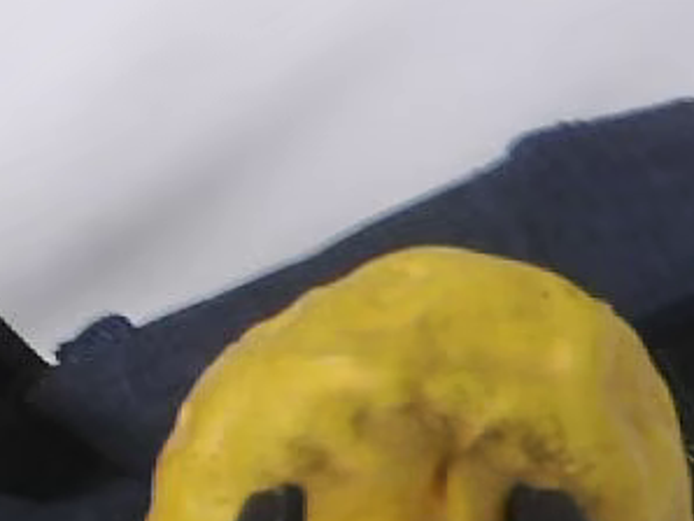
Camera distance of pixel (464,308)? Reply in plain English. The photo places pixel (464,308) at a depth of 12.9 centimeters.
What's the depth to pixel (401,473)? Reply in plain English. The distance from the camera to pixel (401,473) is 11.0 centimeters.
closest to cam between pixel (543,33) and pixel (466,384)? Reply in plain English. Depth-wise, of pixel (543,33) and pixel (466,384), the nearer is pixel (466,384).
Depth of pixel (131,210) from the viewer? Reply in plain English. Pixel (131,210) appears at a camera distance of 55.3 centimeters.
